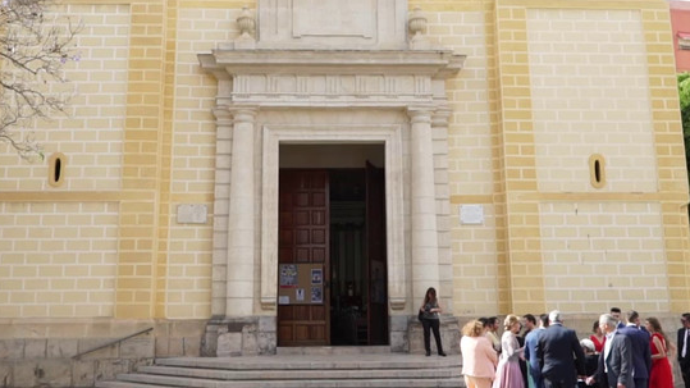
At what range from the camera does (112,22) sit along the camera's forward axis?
1449cm

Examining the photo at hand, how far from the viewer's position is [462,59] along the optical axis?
14.7m

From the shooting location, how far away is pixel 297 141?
14.7m

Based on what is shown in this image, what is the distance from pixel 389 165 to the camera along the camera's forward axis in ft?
47.8

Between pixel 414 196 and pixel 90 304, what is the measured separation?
6.31 metres

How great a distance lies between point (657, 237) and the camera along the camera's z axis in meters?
14.4

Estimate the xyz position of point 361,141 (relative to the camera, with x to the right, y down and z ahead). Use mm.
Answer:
(330, -1050, 14779)

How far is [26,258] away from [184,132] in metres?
3.71

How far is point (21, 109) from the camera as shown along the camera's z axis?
45.8 feet

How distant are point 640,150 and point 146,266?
32.1 ft

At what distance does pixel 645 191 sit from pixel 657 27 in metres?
3.46

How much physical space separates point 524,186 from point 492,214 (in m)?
0.82

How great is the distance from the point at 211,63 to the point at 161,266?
405 cm

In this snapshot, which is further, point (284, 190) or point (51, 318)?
point (284, 190)

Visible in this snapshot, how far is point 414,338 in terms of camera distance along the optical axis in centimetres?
1376

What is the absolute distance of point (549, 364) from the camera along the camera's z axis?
824 centimetres

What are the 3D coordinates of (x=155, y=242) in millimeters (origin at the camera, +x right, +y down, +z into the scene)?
(-3540, 905, 13862)

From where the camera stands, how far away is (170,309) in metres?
13.9

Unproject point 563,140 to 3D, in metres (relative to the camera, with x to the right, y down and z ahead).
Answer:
(4.30, -1.06, 14.63)
